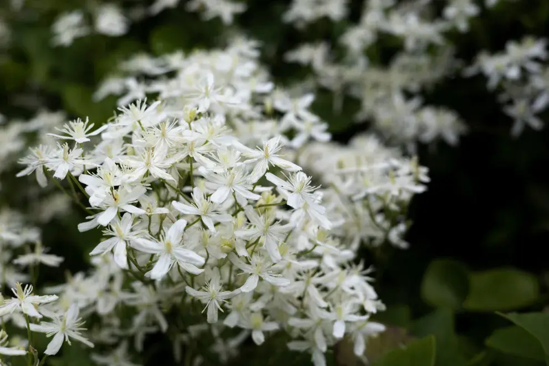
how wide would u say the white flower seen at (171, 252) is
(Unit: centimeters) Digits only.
2.8
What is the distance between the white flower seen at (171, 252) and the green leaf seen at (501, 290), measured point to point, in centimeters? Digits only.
20.5
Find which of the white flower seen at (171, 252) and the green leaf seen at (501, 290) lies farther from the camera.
green leaf
